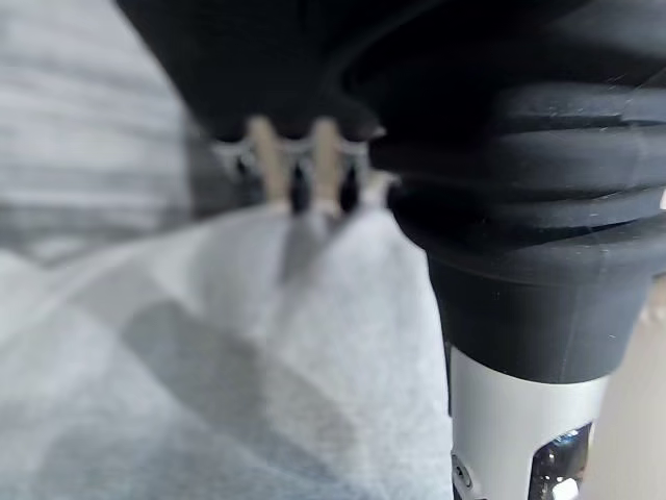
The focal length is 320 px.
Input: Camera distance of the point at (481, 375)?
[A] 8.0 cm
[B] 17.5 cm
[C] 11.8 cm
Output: A
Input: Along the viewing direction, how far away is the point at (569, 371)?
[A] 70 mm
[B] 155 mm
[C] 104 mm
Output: A
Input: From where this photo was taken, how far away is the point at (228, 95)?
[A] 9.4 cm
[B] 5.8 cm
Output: A
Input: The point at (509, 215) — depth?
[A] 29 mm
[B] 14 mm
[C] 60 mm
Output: C
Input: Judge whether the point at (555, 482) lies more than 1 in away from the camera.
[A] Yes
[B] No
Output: A
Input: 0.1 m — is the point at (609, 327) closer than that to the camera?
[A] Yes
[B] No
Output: A
